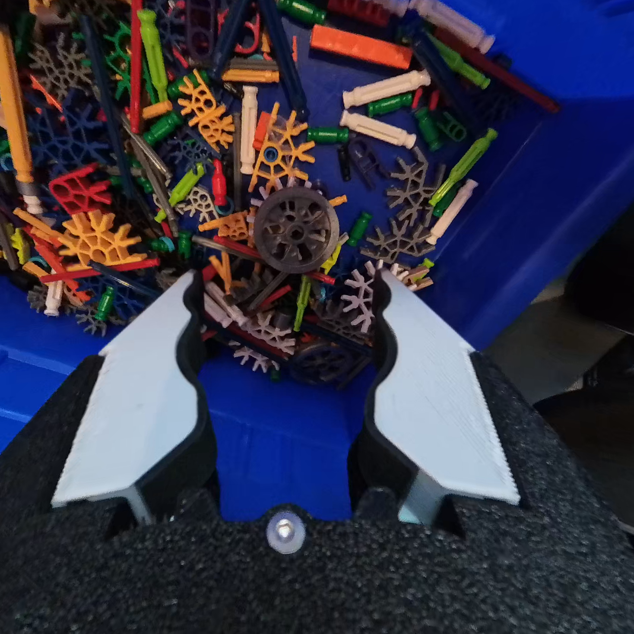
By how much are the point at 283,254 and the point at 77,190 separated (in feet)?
0.294

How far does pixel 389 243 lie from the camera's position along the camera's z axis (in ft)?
0.579

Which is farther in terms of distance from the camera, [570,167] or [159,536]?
[570,167]

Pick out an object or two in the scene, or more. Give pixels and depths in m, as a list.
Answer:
- dark spoked wheel (296,230): 0.160 m

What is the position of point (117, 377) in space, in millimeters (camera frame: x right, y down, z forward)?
(-49, 15, 81)

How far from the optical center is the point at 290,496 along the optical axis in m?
0.161

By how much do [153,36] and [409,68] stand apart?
0.096 metres

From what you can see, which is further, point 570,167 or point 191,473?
point 570,167

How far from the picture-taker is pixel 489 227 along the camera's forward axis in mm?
164

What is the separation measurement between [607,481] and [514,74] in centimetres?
18.3

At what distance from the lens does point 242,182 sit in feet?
0.507

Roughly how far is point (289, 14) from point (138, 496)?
0.159m

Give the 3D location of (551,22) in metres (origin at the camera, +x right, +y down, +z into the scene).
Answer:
(0.069, -0.089, 0.108)

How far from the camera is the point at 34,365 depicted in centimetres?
14.6

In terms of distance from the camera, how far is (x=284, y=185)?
0.516 ft

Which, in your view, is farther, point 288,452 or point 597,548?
point 288,452

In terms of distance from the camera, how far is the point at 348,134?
14.8 cm

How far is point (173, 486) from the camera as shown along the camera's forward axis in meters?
0.065
